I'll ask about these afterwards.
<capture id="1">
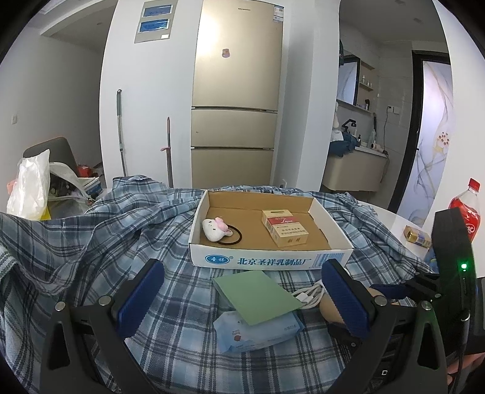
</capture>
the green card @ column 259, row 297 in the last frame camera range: 0.19 m
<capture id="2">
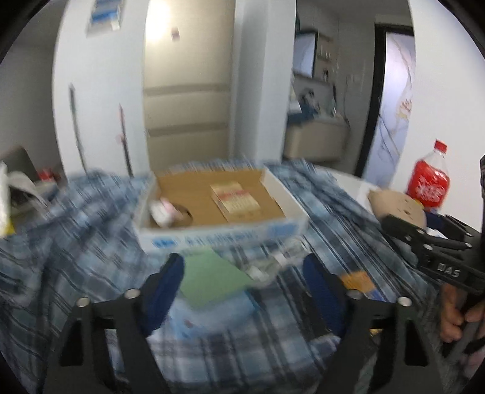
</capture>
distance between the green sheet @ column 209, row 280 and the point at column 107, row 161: 1.68 m
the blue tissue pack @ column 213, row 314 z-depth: 0.15 m
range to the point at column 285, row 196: 0.33 m
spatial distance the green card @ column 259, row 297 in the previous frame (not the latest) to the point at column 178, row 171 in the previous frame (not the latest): 1.61 m
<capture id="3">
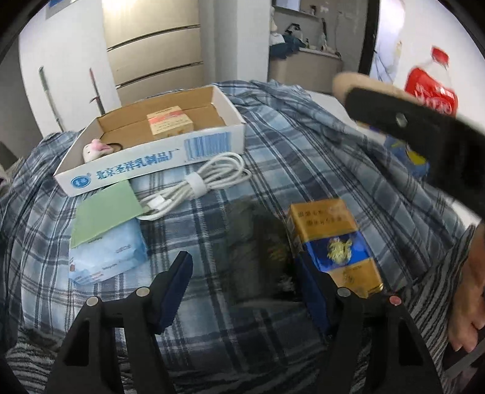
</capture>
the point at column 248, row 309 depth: 0.11 m
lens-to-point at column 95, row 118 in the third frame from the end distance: 2.46 m
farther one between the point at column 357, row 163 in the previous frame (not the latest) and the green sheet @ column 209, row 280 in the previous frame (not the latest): the point at column 357, row 163 in the previous frame (not the latest)
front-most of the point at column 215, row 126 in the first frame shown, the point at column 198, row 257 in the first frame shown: the point at column 198, row 257 in the first frame shown
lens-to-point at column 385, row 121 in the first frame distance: 1.57 m
